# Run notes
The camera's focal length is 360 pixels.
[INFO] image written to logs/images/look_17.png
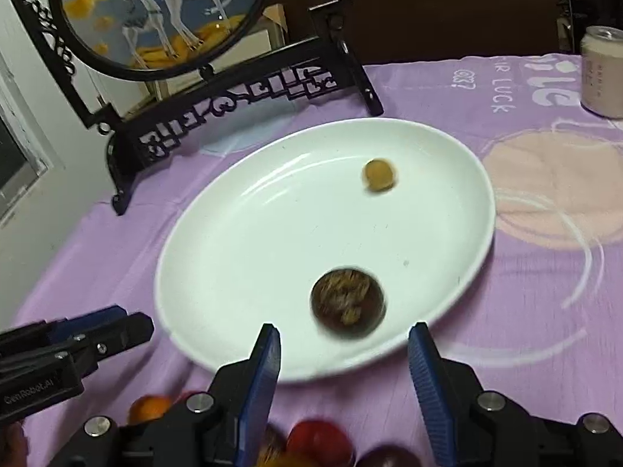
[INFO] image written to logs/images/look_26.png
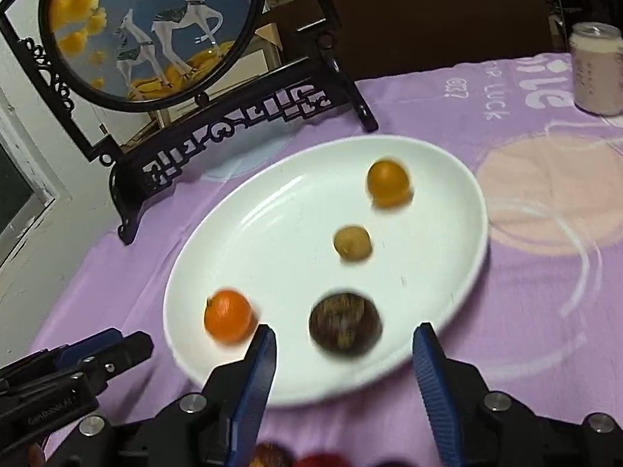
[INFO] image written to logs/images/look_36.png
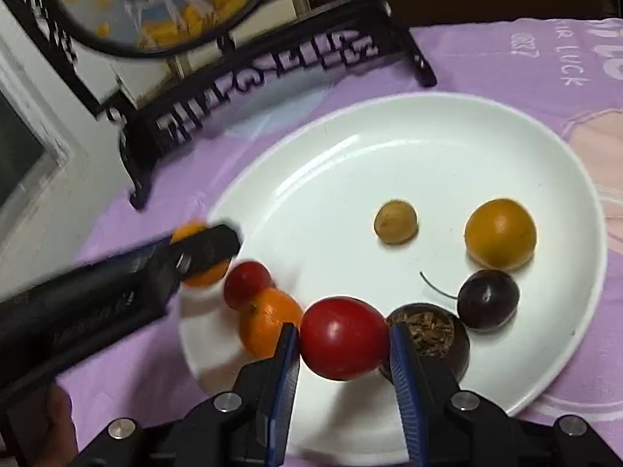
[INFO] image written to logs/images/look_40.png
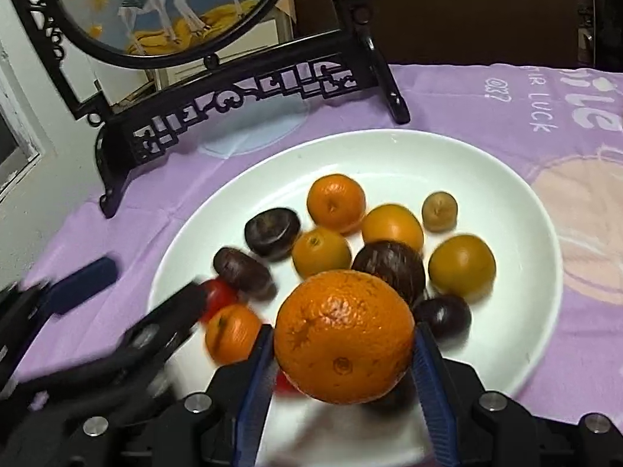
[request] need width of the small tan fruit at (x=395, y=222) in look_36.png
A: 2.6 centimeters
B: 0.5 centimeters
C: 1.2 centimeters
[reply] A
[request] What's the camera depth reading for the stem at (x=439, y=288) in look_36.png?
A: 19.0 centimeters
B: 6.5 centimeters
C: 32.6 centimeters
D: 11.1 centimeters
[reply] A
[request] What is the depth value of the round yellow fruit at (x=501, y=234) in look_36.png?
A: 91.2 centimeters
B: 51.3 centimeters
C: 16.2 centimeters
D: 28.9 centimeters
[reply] C
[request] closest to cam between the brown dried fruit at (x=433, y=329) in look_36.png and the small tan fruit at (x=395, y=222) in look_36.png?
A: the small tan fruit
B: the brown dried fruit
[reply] B
